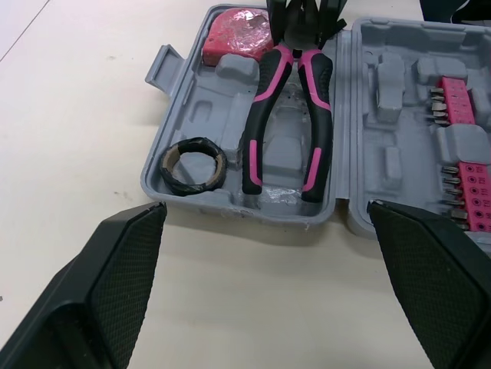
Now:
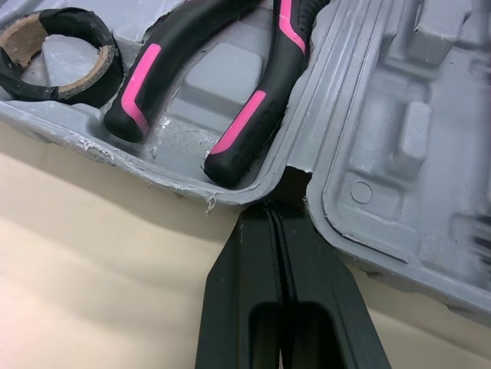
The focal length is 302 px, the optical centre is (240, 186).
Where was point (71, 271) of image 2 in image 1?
[167, 266]
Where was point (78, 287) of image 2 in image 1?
[173, 273]
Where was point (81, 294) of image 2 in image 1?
[176, 276]
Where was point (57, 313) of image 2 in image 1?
[166, 287]
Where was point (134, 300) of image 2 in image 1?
[204, 273]
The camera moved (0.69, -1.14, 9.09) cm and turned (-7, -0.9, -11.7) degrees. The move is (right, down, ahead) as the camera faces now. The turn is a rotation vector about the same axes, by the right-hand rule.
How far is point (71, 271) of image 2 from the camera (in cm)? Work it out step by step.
Match in image 1: (167, 266)
Lens distortion: small
Without the rotation = (167, 266) rotated by (7, 0.9, 11.7) degrees = (163, 212)
Parallax in x = 163 - 71 = 92 px
Pixels from centre = 163 - 240 = -77 px
Depth = (focal length * move right - pixels from centre * move ahead) / parallax = (302 * 0.69 - (-77) * 9.09) / 92 = (208.38 - (-699.93)) / 92 = 908.31 / 92 = 9.9 cm
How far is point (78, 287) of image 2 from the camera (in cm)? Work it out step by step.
Match in image 1: (173, 273)
Lens distortion: small
Without the rotation = (173, 273) rotated by (7, 0.9, 11.7) degrees = (167, 220)
Parallax in x = 167 - 78 = 89 px
Pixels from centre = 167 - 240 = -73 px
Depth = (focal length * move right - pixels from centre * move ahead) / parallax = (302 * 0.69 - (-73) * 9.09) / 89 = (208.38 - (-663.57)) / 89 = 871.95 / 89 = 9.8 cm
